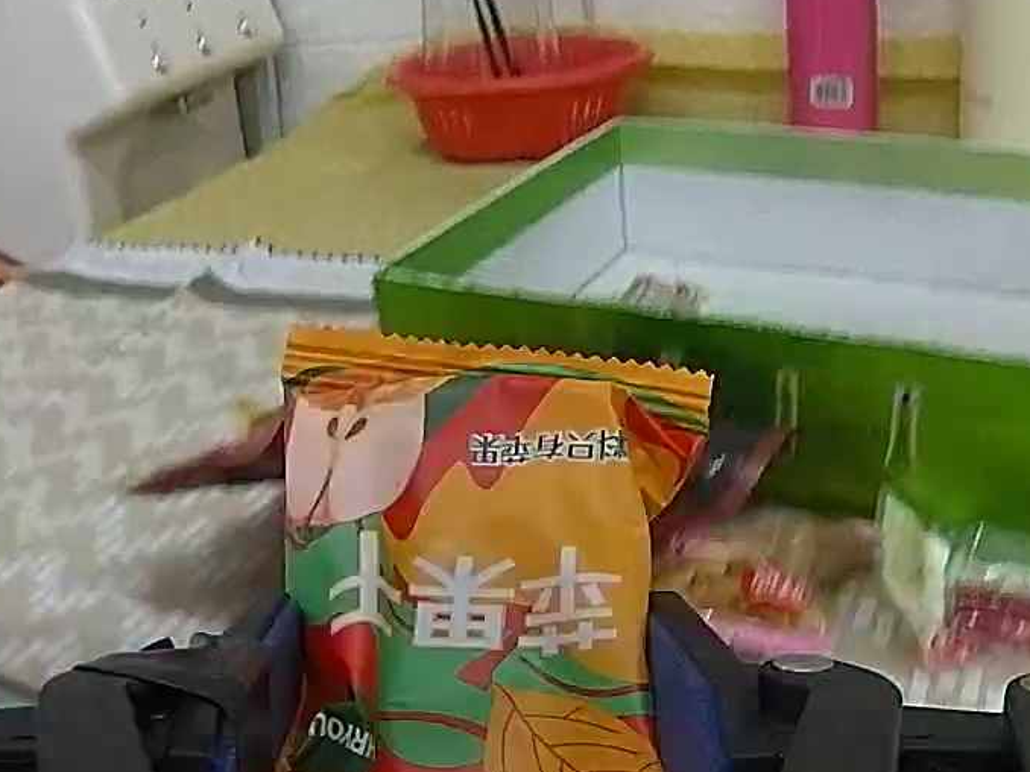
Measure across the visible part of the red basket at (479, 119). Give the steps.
Real span ≈ 14.1 cm
Opposite edges: (417, 109), (625, 88)
Span in pixels = √((625 − 417)² + (109 − 88)²) = 209 px
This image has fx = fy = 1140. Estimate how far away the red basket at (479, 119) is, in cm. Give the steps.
Distance from the camera = focal length × real span / span in pixels = 1140 × 14.1 / 209 = 76.9 cm
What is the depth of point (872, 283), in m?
0.50
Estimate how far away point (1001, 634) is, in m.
0.28
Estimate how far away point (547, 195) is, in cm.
49.6
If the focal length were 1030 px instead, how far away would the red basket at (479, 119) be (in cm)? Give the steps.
Distance from the camera = focal length × real span / span in pixels = 1030 × 14.1 / 209 = 69.5 cm
